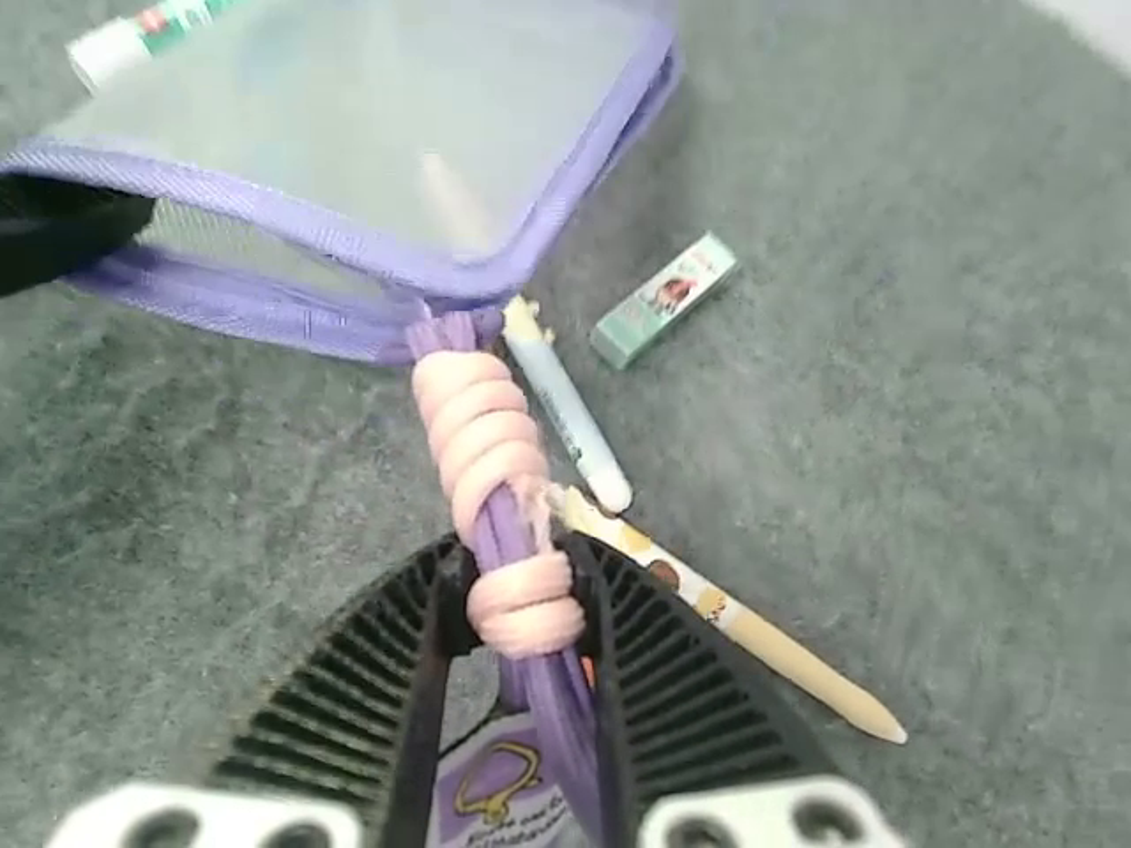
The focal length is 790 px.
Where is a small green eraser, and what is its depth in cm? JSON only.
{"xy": [697, 272], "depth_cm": 29.5}
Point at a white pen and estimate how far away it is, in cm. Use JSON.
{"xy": [527, 343], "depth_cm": 27.7}
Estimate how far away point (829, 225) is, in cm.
33.1
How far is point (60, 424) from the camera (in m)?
0.247
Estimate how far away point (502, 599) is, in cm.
11.9
